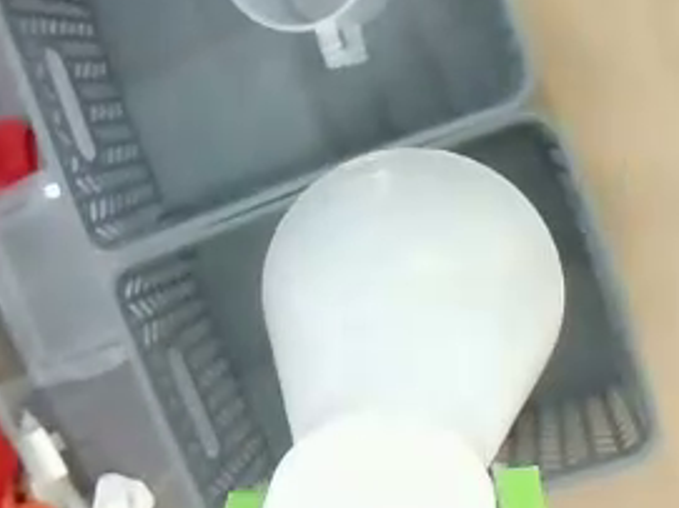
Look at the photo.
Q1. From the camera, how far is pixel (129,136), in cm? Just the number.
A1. 66.9

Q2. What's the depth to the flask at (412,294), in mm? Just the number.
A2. 177

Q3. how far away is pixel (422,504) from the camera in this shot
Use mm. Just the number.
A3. 125

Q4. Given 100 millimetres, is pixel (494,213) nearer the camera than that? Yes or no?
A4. No.

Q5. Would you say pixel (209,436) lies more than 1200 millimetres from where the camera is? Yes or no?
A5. No.

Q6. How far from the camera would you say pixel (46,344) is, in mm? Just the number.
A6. 1703

